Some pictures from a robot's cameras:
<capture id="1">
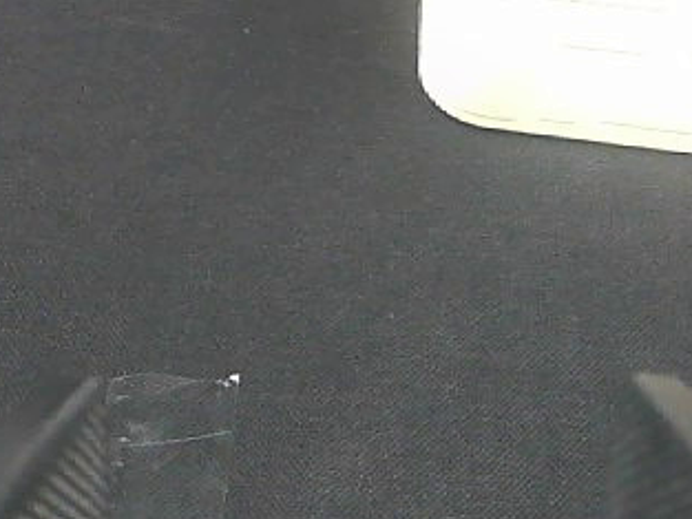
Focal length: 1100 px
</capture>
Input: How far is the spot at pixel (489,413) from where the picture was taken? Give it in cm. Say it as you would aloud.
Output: Forty centimetres
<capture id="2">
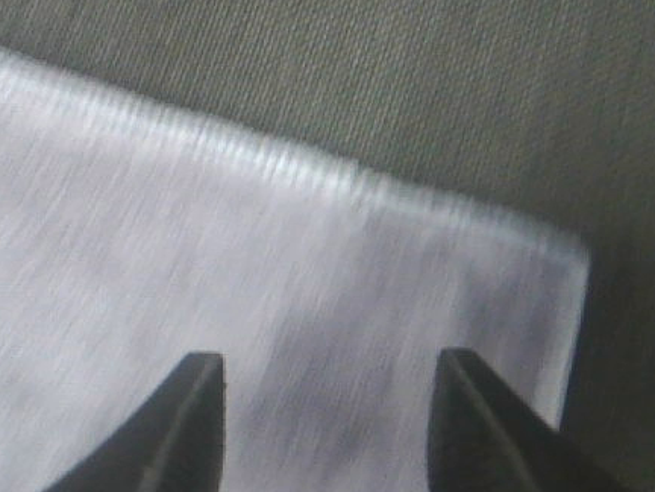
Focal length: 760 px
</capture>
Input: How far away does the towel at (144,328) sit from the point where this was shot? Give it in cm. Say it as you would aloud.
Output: Fifteen centimetres
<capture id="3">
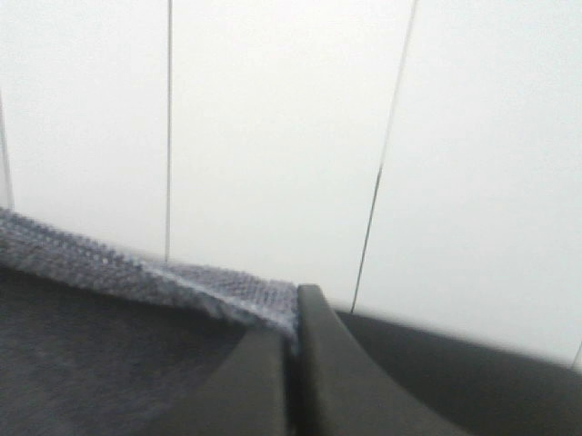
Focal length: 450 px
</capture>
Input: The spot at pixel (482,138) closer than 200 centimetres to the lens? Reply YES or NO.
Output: YES
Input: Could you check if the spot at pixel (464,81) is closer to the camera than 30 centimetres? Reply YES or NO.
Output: NO
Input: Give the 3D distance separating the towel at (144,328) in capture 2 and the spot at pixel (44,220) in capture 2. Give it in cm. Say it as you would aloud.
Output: Three centimetres
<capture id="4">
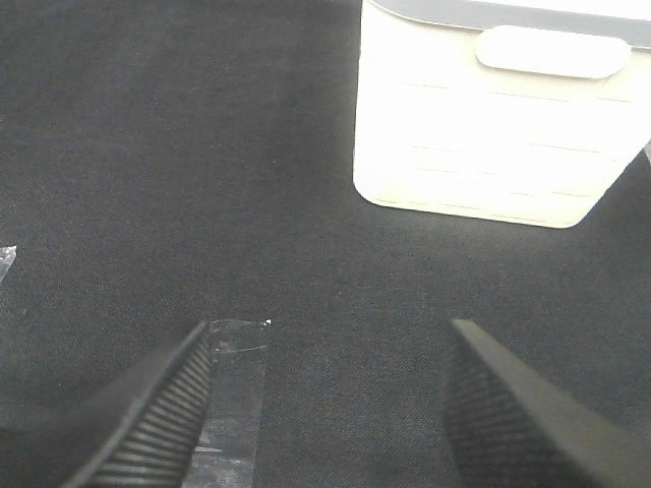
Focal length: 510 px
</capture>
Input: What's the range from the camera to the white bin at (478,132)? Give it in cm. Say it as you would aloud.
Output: Thirty-eight centimetres
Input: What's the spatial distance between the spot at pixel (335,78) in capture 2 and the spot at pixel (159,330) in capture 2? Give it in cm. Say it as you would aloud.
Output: Six centimetres
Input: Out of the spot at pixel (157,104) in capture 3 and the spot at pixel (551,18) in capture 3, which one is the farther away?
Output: The spot at pixel (157,104) in capture 3
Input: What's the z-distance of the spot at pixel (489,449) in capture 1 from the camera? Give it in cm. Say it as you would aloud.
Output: Thirty-nine centimetres
